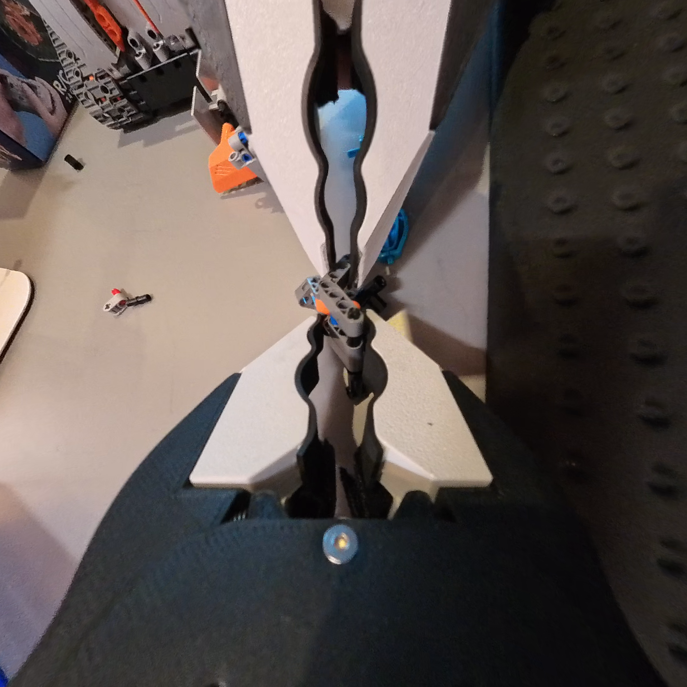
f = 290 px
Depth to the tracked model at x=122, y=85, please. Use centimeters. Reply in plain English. The tracked model at x=122, y=85 appears at a camera distance of 22.7 cm.
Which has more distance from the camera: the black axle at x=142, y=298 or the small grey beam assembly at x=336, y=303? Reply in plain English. From the camera's viewpoint, the farther of the small grey beam assembly at x=336, y=303 and the black axle at x=142, y=298 is the black axle.
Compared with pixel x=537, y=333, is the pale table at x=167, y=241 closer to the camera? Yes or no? No
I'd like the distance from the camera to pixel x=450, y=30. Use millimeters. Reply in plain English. Pixel x=450, y=30 sits 82 mm from the camera.
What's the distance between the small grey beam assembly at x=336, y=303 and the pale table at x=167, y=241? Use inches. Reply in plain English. In the real scene, the small grey beam assembly at x=336, y=303 and the pale table at x=167, y=241 are separated by 6.7 in, point to point.
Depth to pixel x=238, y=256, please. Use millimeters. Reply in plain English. Seen from the camera, pixel x=238, y=256 lies at a depth of 192 mm.
